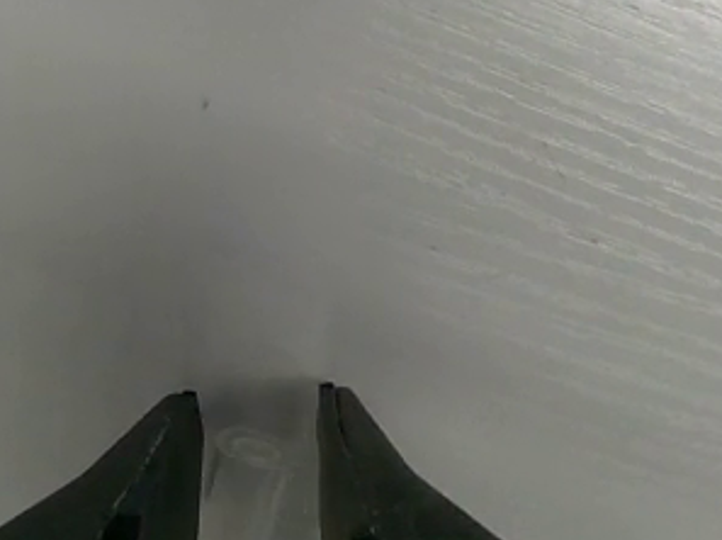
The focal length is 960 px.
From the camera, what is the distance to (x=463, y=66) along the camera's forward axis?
14.2 cm

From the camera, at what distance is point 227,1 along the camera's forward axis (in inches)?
5.51

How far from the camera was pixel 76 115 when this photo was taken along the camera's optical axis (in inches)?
5.63

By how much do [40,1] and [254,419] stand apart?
0.235 ft

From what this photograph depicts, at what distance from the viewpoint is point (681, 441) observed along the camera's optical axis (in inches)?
6.00

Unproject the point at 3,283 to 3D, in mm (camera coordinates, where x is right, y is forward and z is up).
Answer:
(-56, 148, -2)

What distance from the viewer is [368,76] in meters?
0.142

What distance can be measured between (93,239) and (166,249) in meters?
0.012

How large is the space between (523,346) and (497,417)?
0.47 inches

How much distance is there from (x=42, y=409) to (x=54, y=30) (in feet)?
0.196

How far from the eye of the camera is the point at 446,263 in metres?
0.147

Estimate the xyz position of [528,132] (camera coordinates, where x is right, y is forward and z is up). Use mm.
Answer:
(24, 143, 20)

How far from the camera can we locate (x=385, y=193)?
0.145m

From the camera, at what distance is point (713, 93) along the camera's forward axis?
14.2 cm

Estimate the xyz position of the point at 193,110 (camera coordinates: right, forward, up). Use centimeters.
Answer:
(-2.5, 14.3, 2.4)

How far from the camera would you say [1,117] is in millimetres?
143

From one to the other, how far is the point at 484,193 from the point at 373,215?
17 mm

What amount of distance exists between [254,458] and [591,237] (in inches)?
2.47
